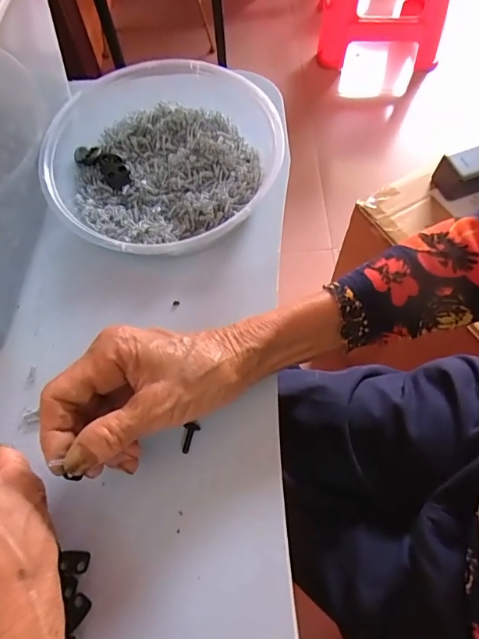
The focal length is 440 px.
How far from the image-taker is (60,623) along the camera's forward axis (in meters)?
0.20

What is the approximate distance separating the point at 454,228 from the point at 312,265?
88.0 cm

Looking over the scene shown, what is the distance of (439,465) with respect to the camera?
1.280 ft

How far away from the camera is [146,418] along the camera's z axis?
0.762 feet

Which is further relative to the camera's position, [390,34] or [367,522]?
[390,34]

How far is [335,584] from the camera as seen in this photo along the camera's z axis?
0.40 m

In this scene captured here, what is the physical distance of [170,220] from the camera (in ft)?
1.15

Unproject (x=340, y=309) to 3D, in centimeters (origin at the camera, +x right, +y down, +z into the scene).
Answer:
(6.4, -0.6, 27.6)

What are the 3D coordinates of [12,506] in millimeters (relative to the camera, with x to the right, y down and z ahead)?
(-115, 95, 222)

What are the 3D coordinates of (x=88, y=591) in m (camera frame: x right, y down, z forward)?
(-0.088, 0.159, 0.255)

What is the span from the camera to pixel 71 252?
35.3cm

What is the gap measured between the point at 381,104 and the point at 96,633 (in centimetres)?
162.1

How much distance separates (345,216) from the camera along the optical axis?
4.035ft

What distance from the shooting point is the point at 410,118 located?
155.9 cm

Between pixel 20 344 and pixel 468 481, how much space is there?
0.38 metres

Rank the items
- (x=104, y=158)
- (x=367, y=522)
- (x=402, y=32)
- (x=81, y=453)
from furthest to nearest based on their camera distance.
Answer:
1. (x=402, y=32)
2. (x=367, y=522)
3. (x=104, y=158)
4. (x=81, y=453)

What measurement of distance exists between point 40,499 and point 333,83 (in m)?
1.64

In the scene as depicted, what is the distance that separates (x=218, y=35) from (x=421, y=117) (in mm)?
776

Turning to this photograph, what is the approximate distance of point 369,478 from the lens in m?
0.41

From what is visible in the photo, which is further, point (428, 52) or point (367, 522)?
point (428, 52)

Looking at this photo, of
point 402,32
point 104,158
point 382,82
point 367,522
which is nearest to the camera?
point 104,158

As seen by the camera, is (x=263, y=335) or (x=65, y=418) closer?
(x=65, y=418)

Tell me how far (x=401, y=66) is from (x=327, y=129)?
325 mm
